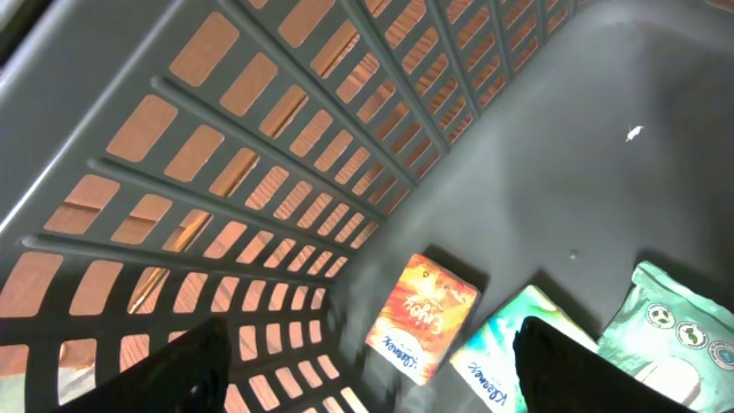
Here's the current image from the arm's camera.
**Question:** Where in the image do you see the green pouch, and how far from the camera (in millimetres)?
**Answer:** [677, 333], 196 mm

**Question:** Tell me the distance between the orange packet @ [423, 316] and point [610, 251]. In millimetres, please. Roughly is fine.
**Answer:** Roughly 131 mm.

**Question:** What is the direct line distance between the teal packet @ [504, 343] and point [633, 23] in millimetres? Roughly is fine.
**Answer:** Roughly 248 mm.

